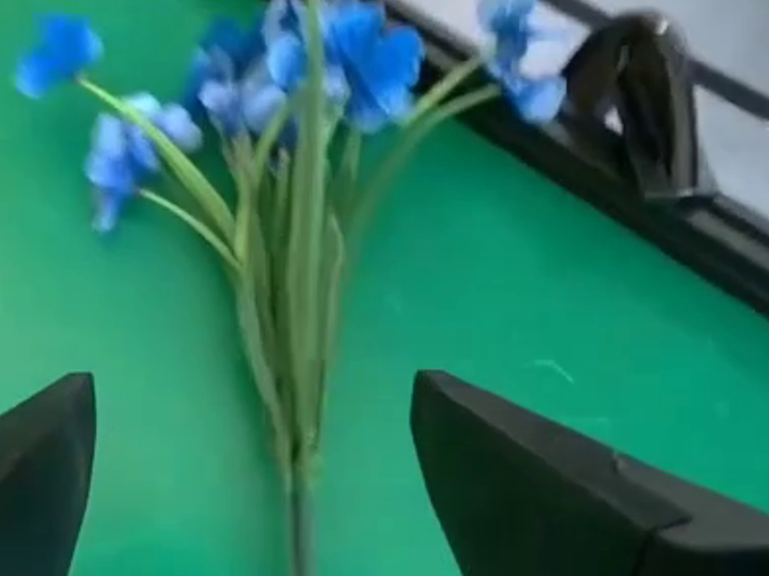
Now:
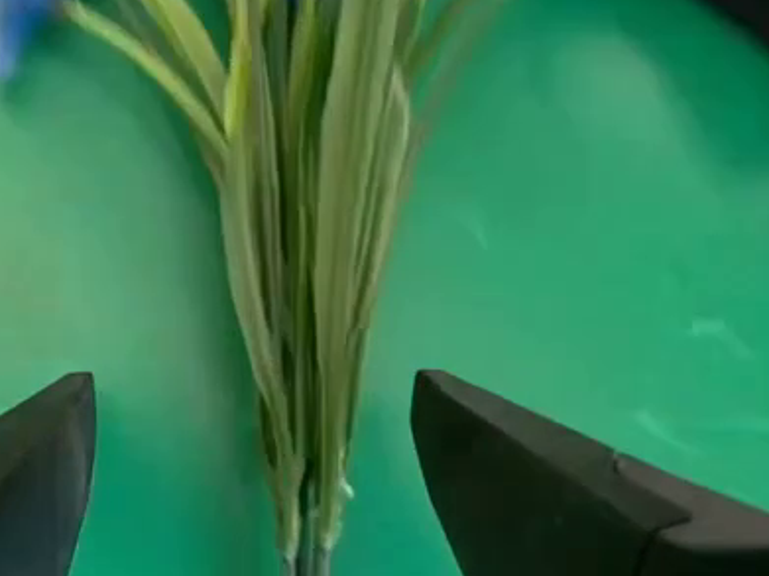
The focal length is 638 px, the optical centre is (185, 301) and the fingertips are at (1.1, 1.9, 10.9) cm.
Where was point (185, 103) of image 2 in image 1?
[211, 240]
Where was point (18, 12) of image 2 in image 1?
[114, 194]
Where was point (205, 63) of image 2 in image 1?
[222, 217]
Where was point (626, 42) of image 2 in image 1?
[499, 205]
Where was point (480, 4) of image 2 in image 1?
[384, 176]
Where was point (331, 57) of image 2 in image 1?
[291, 207]
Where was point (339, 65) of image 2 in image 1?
[295, 209]
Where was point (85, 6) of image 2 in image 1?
[153, 192]
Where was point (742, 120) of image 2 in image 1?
[574, 248]
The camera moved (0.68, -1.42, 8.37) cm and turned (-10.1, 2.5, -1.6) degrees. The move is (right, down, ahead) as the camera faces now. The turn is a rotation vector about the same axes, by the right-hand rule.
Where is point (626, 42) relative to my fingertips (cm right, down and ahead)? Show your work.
Same point in image 1: (499, 205)
Lens distortion: small
Corrected for the turn = (499, 205) rotated by (10.1, -2.5, 1.6) degrees = (481, 98)
Parallax in x = 481 - 626 = -145 px
Pixels from centre = 481 - 185 = 296 px
Depth = (focal length * move right - pixels from centre * move ahead) / parallax = (638 * 0.68 - 296 * 8.37) / (-145) = (433.84 - 2477.52) / (-145) = -2043.68 / (-145) = 14.1 cm
Right of the camera ~ 9.9 cm
Down from the camera ~ -5.8 cm
From the fingertips = (right, down, depth) - fingertips = (9.9, -5.8, 14.1) - (1.1, 1.9, 10.9) = (8.8, -7.7, 3.2) cm
Between the fingers? no
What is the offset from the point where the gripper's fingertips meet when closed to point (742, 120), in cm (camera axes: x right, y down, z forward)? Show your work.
Same point in image 1: (574, 248)
Lens distortion: small
Corrected for the turn = (574, 248) rotated by (10.1, -2.5, 1.6) degrees = (550, 145)
Parallax in x = 550 - 742 = -192 px
Pixels from centre = 550 - 185 = 365 px
Depth = (focal length * move right - pixels from centre * move ahead) / parallax = (638 * 0.68 - 365 * 8.37) / (-192) = (433.84 - 3055.05) / (-192) = -2621.21 / (-192) = 13.7 cm
Right of the camera = (x - centre x) * depth / focal length = (742 - 185) * 13.7 / 638 = 12.0 cm
Down from the camera = (y - centre y) * depth / focal length = (120 - 301) * 13.7 / 638 = -3.9 cm
From the fingertips = (right, down, depth) - fingertips = (12.0, -3.9, 13.7) - (1.1, 1.9, 10.9) = (10.9, -5.8, 2.8) cm
Between the fingers? no
